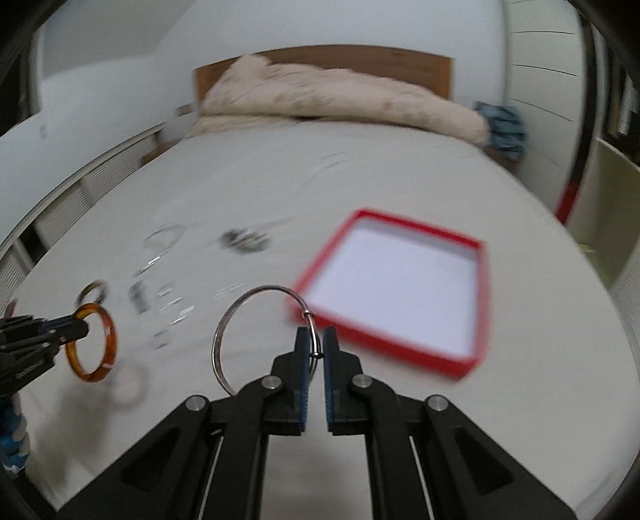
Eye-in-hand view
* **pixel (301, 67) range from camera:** 114.9 centimetres.
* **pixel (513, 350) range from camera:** 21.4 centimetres.
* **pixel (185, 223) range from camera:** 44.6 centimetres.
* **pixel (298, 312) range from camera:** 28.2 centimetres.
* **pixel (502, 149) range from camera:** 107.7 centimetres.
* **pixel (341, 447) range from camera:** 17.0 centimetres.
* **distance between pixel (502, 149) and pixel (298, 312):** 164.7 centimetres.
